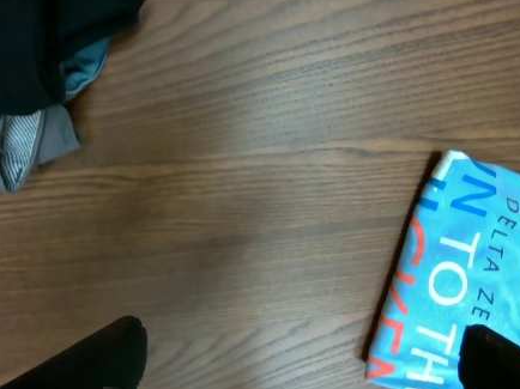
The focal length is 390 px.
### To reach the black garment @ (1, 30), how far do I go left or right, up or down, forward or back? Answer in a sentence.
I'd say 0.141 metres left, 0.065 metres up and 0.125 metres forward.

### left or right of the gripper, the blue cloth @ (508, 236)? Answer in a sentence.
I'm going with right.

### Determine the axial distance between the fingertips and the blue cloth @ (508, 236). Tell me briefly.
Around 0.230 metres forward.

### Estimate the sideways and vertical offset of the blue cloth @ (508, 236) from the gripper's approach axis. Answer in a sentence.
The alignment correction needed for the blue cloth @ (508, 236) in the tool frame is 0.183 metres right and 0.110 metres down.

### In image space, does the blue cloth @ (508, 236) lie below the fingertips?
No.

